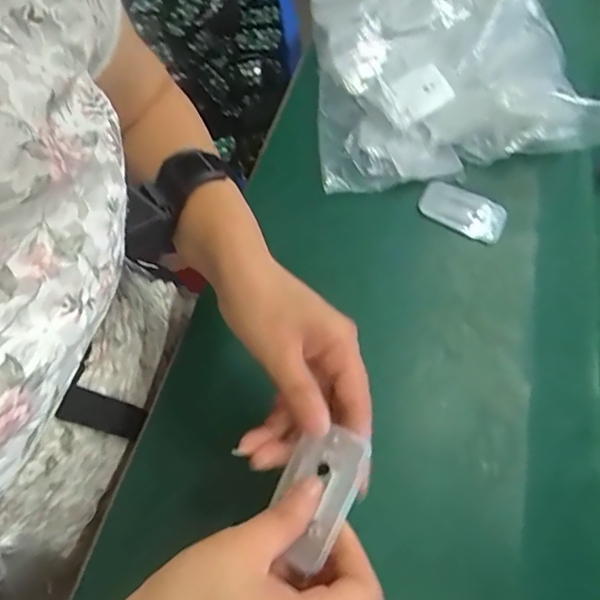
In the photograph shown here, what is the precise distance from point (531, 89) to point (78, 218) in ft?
1.316

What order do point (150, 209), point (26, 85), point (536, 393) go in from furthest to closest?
point (536, 393), point (150, 209), point (26, 85)

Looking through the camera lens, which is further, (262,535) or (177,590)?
(262,535)

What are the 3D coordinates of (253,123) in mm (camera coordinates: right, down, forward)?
(-61, -234, 693)

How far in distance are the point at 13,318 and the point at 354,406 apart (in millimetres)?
169

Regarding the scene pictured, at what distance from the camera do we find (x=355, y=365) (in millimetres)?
282

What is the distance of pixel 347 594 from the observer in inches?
9.10

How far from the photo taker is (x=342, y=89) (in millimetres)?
503

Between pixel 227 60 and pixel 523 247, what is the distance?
469 millimetres

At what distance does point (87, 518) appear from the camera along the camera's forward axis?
1.163 feet

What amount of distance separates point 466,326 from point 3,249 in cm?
32.0

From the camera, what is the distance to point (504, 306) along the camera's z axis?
1.402 ft

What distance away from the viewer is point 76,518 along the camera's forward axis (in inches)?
13.68

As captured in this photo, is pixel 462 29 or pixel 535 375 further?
pixel 462 29

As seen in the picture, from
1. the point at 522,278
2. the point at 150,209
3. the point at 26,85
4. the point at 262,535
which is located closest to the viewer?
the point at 26,85

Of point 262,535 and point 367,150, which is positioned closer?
point 262,535

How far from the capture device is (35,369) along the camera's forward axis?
22.0 cm

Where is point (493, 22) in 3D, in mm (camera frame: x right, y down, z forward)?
(183, -263, 503)

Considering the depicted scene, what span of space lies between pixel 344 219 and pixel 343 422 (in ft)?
0.847

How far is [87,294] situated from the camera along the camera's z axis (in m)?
0.248

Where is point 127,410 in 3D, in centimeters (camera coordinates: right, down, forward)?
(-11.9, 7.6, 35.9)

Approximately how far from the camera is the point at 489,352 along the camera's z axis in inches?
15.62

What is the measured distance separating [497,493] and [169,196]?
0.941 ft
